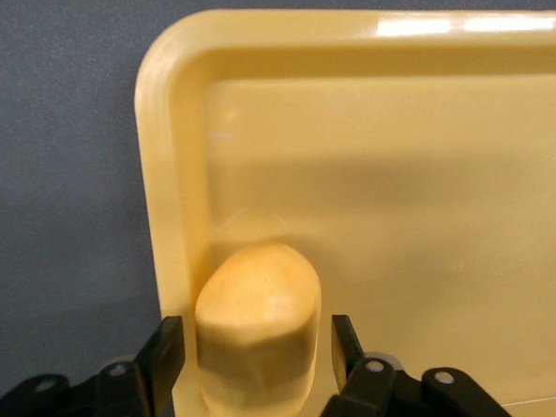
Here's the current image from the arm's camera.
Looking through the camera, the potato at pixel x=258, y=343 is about 0.15 metres away.
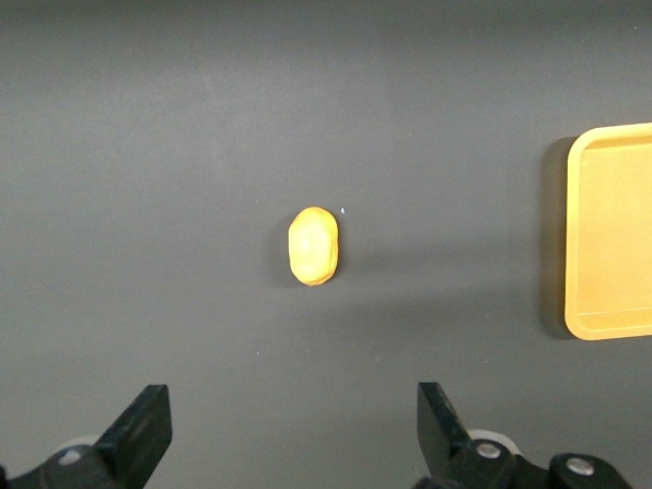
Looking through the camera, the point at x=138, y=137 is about 0.51 metres away.
